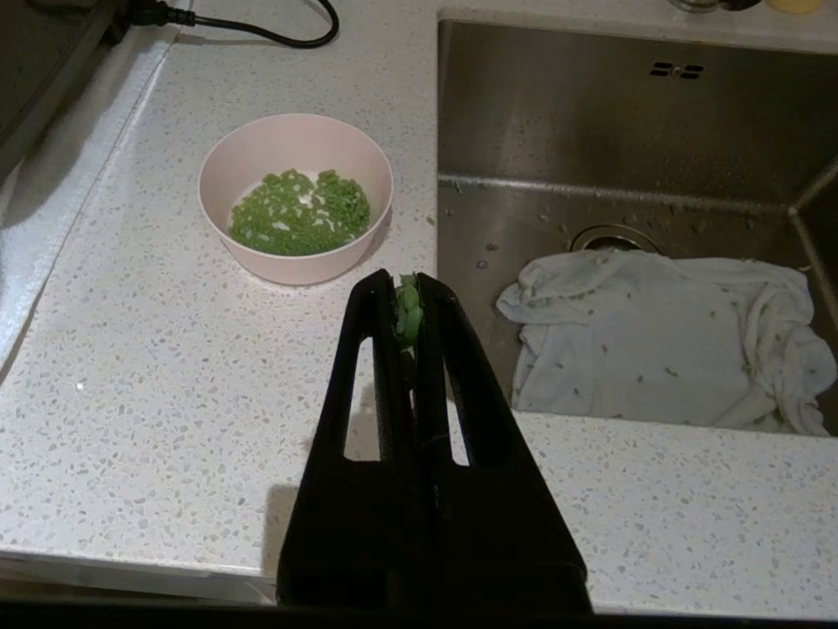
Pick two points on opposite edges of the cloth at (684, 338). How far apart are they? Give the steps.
True size ≈ 31.1 cm
Edges: (520, 325), (831, 351)
Size in pixels = √((831 − 520)² + (351 − 325)²) = 312 px
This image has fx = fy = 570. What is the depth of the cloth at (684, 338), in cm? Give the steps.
Depth = focal length × true size ÷ size in pixels = 570 × 31.1 ÷ 312 = 56.8 cm
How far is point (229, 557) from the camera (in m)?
0.267
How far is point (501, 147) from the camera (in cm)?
61.3
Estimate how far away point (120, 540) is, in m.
0.269
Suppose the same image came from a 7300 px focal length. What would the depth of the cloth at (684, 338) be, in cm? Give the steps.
Depth = focal length × true size ÷ size in pixels = 7300 × 31.1 ÷ 312 = 727.7 cm
